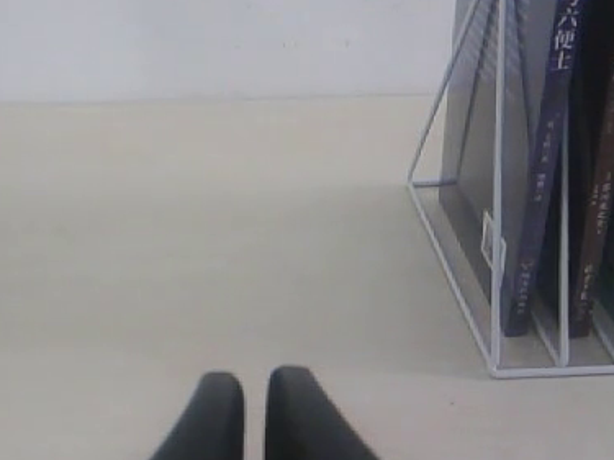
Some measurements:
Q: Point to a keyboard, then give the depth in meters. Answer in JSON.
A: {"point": null, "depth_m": null}
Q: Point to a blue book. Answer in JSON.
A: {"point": [547, 139]}
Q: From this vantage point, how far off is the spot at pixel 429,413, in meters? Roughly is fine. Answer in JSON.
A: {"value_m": 0.39}
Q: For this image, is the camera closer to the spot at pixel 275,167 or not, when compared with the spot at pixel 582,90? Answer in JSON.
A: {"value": false}
